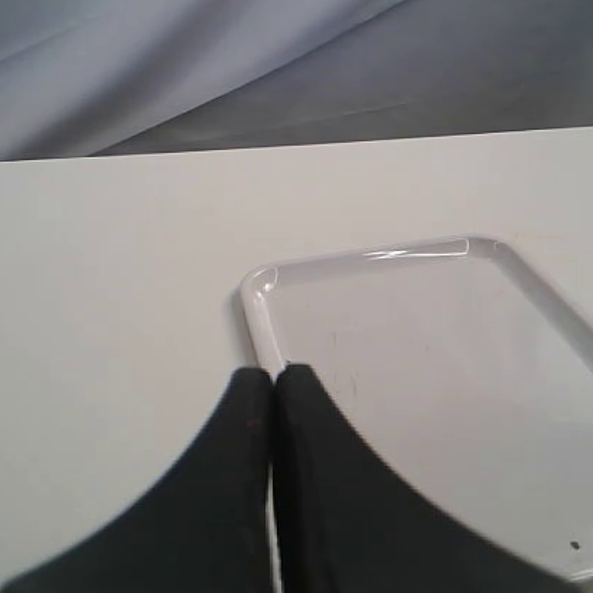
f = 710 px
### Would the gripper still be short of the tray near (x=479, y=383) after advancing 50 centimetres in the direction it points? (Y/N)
N

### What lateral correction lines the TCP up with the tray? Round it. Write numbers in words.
right: eleven centimetres

